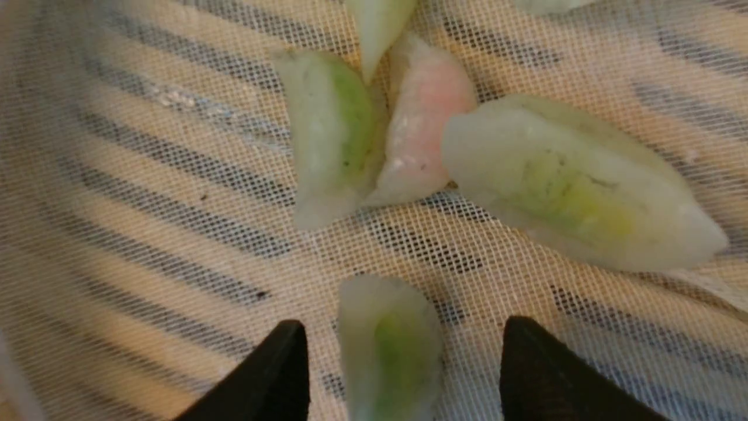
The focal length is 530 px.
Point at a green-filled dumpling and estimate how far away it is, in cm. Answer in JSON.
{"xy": [388, 345], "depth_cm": 12.7}
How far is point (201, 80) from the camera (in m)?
0.14
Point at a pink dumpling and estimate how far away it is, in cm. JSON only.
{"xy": [426, 128], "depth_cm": 12.0}
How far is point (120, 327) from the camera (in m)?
0.14
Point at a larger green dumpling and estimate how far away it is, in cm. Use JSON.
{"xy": [573, 193], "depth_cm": 11.8}
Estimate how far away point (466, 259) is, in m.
0.13
